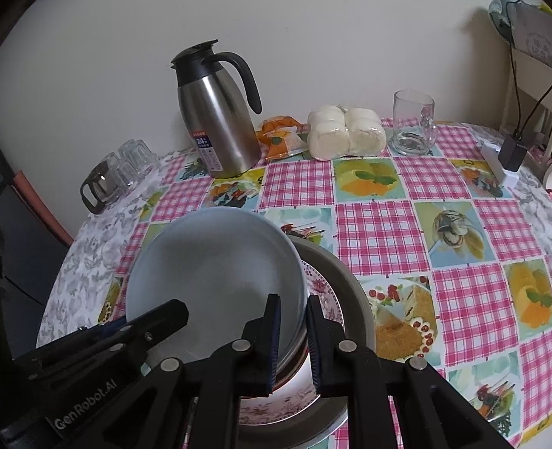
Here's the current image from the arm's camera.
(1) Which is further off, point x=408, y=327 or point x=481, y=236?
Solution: point x=481, y=236
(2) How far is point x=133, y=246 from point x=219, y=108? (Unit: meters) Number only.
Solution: 0.314
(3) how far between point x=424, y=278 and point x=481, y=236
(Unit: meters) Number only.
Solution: 0.132
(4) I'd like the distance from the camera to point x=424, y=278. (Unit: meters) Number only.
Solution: 0.238
